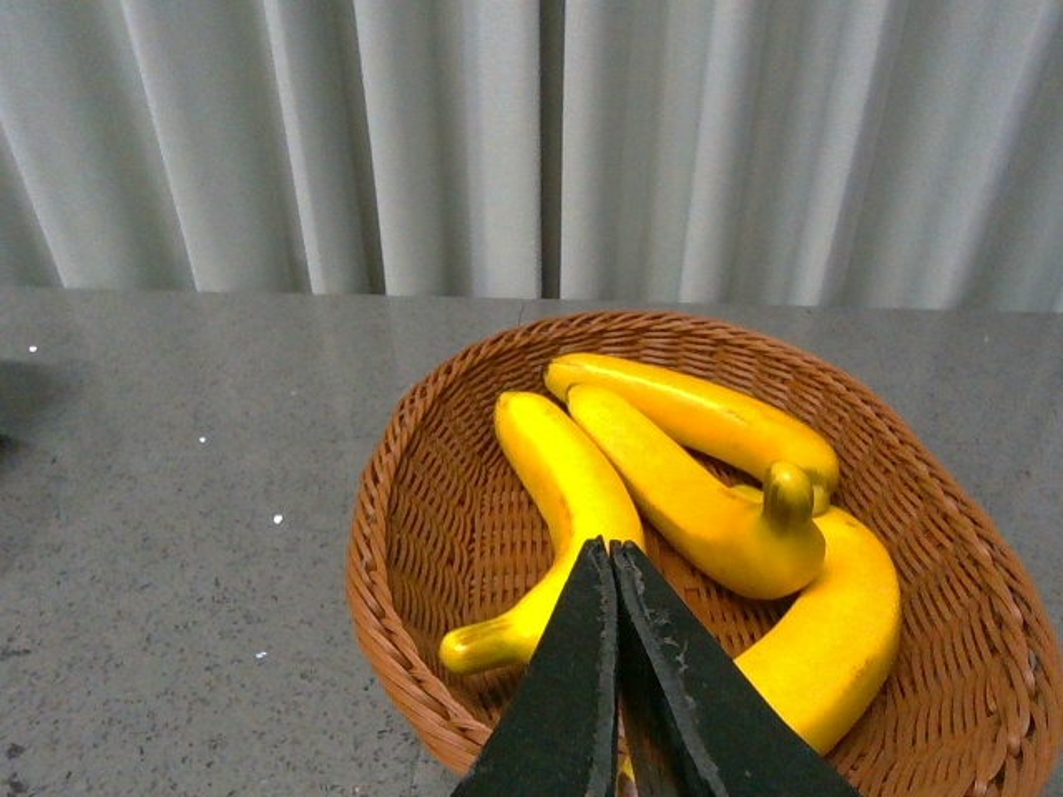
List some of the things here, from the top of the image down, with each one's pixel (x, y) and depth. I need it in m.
- white curtain: [894, 153]; 0.585 m
- yellow banana: [749, 434]; 0.356 m
- yellow banana: [578, 493]; 0.311 m
- brown wicker basket: [444, 535]; 0.321 m
- yellow banana: [771, 547]; 0.249 m
- yellow banana: [822, 664]; 0.231 m

